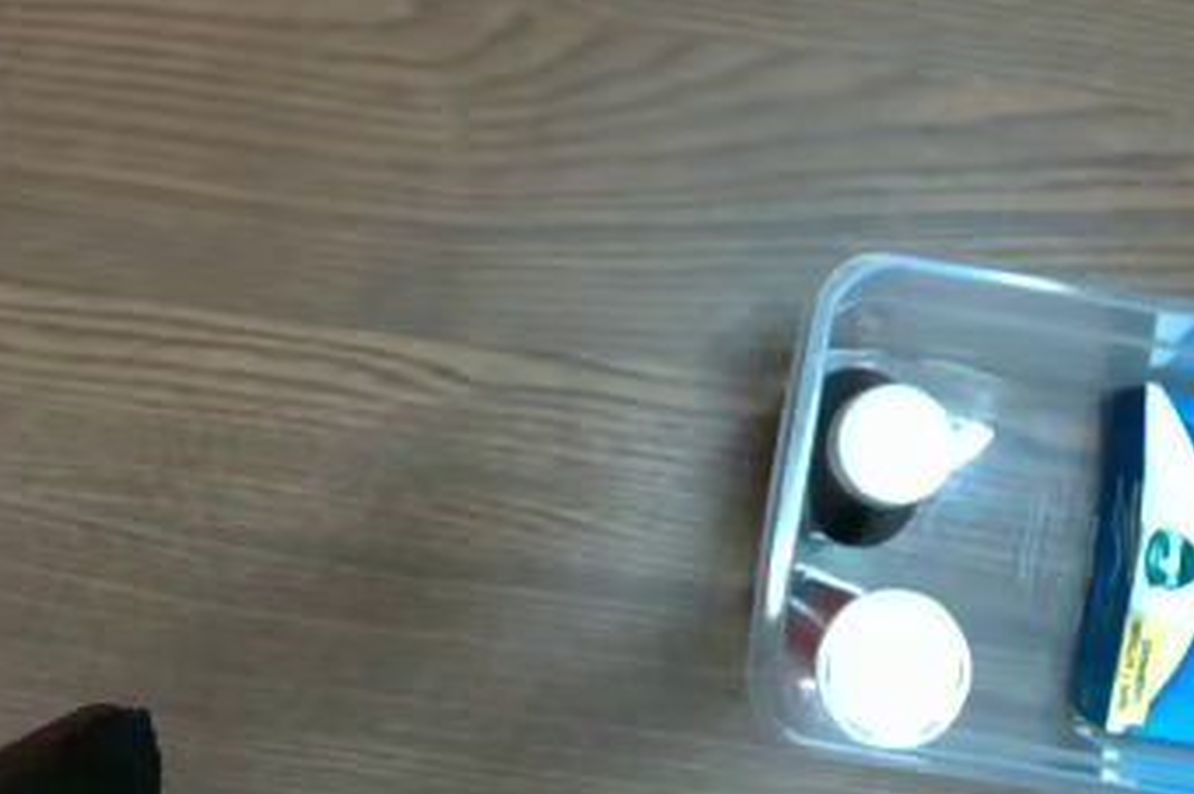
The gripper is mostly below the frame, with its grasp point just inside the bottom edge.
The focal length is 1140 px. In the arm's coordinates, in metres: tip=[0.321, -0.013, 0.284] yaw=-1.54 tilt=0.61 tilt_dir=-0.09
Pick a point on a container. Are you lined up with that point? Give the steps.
Container: at (1024, 348)
Where the gripper would land, going straight down: (614, 592)
Error right in the picture ~ 0.125 m
Error up in the picture ~ 0.078 m
Picture right, in the arm's axes = (cos(yaw), sin(yaw)) = (cos(-1.54), sin(-1.54)) = (0.031, -1.000)
Picture up, in the arm's axes = (-sin(yaw), cos(yaw)) = (1.000, 0.031)
Move = error right * picture right + error up * picture up = 0.125 * (0.031, -1.000) + 0.078 * (1.000, 0.031) = (0.082, -0.123) m
Target = tip + move = (0.321, -0.013) + (0.082, -0.123) = (0.403, -0.136) m
Length of the move = sqrt(0.082**2 + (-0.123)**2) = 0.148 m
Lined up (within 0.02 m)? 0.148 >= 0.02, so no
